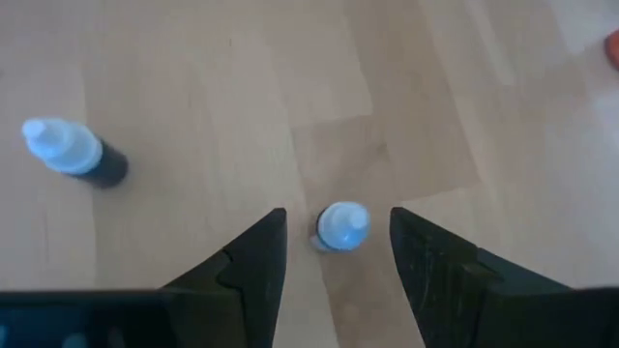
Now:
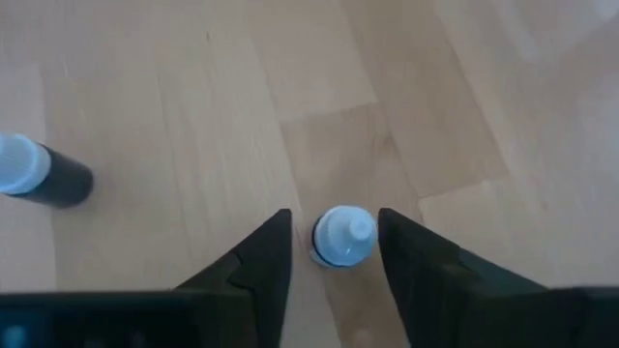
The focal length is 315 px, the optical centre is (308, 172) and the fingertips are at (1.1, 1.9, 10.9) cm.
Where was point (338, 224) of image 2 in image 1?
[339, 216]
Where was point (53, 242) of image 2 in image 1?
[93, 217]
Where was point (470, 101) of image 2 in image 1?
[452, 118]
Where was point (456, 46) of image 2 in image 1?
[444, 66]
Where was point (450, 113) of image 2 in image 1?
[434, 127]
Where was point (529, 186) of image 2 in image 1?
[497, 194]
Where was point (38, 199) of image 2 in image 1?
[86, 179]
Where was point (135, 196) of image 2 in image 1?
[164, 182]
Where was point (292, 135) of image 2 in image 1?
[300, 139]
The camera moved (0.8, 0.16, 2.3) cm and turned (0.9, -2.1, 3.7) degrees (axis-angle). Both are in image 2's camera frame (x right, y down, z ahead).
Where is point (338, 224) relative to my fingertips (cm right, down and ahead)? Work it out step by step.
Same point in image 1: (339, 216)
Lens distortion: small
With the camera's turn undone = (339, 216) rotated by (-0.9, 2.1, -3.7) degrees = (354, 219)
Shift in x = 354 - 338 = 16 px
Pixels from centre = 354 - 308 = 46 px
Depth = (focal length × move right - pixels from centre × move ahead) / shift = (315 × 0.8 - 46 × 2.3) / 16 = (252 - 105.8) / 16 = 146.2 / 16 = 9.1 cm
Right of the camera = (x - centre x) × depth / focal length = (338 - 308) × 9.1 / 315 = 0.9 cm
Down from the camera = (y - centre y) × depth / focal length = (224 - 172) × 9.1 / 315 = 1.5 cm
Offset = (right, down, depth) - fingertips = (0.9, 1.5, 9.1) - (1.1, 1.9, 10.9) = (-0.2, -0.4, -1.8) cm
Between the fingers? yes
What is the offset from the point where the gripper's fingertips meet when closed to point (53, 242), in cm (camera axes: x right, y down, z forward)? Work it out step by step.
Same point in image 1: (93, 217)
Lens distortion: small
With the camera's turn undone = (93, 217) rotated by (-0.9, 2.1, -3.7) degrees = (112, 234)
Shift in x = 112 - 53 = 59 px
Pixels from centre = 112 - 308 = -196 px
Depth = (focal length × move right - pixels from centre × move ahead) / shift = (315 × 0.8 - (-196) × 2.3) / 59 = (252 - (-450.8)) / 59 = 702.8 / 59 = 11.9 cm
Right of the camera ≈ -9.8 cm
Down from the camera ≈ 2.7 cm
Offset = (right, down, depth) - fingertips = (-9.8, 2.7, 11.9) - (1.1, 1.9, 10.9) = (-10.9, 0.8, 1.0) cm
Between the fingers? no
